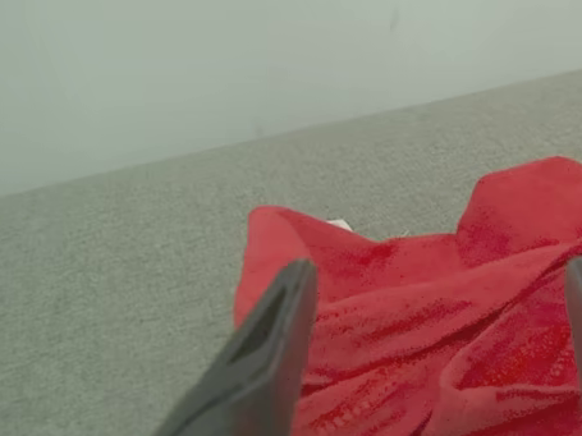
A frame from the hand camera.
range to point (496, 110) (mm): 336
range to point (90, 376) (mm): 204
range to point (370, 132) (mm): 335
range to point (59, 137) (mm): 489
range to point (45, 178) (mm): 502
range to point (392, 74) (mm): 516
